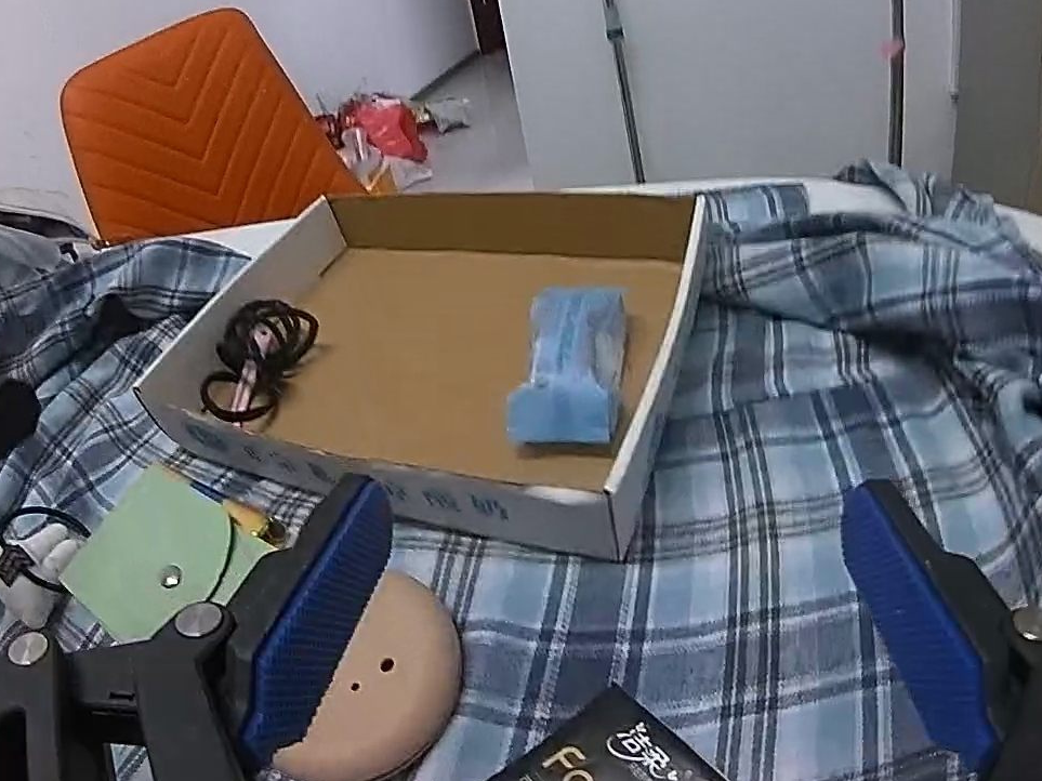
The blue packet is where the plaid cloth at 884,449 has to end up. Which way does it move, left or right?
left
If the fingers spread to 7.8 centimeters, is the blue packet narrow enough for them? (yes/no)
yes
